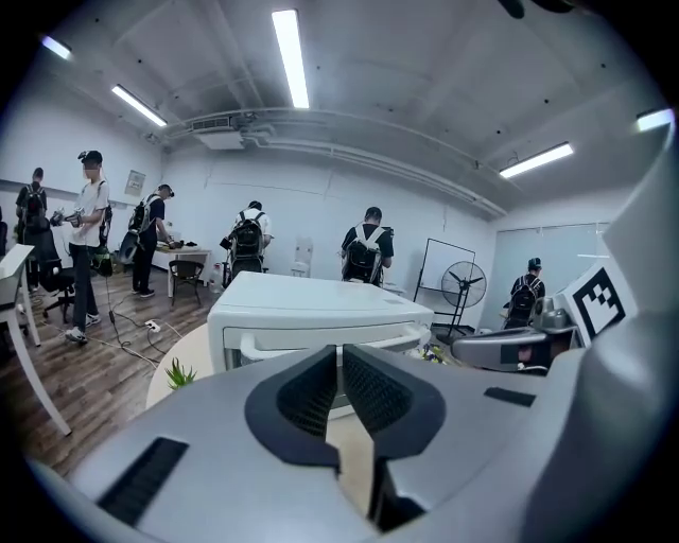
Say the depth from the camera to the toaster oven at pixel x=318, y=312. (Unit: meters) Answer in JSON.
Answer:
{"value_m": 0.224}
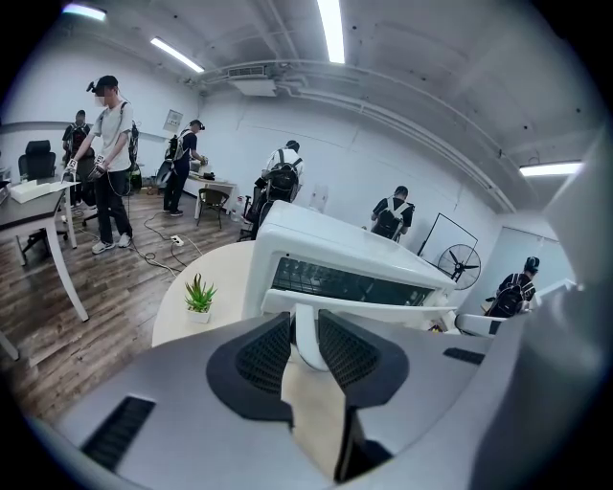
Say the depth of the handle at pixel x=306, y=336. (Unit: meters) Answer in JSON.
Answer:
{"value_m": 0.101}
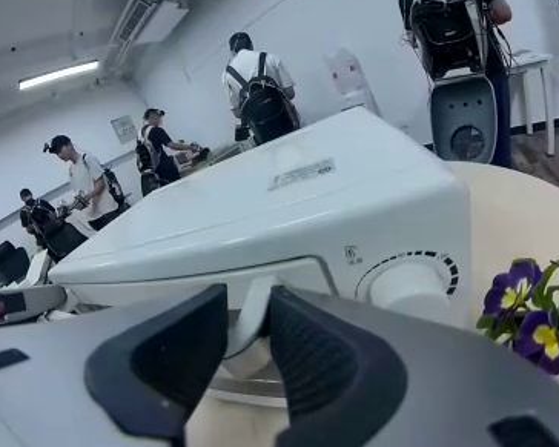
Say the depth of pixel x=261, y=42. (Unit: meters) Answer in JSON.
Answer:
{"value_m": 2.249}
